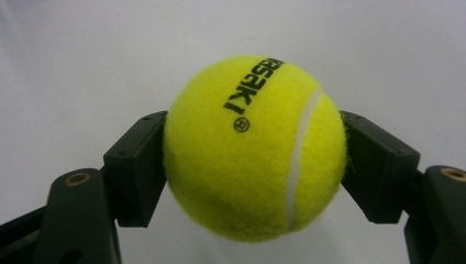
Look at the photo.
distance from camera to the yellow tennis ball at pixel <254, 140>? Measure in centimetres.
6.9 cm
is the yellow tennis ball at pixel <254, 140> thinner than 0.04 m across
no
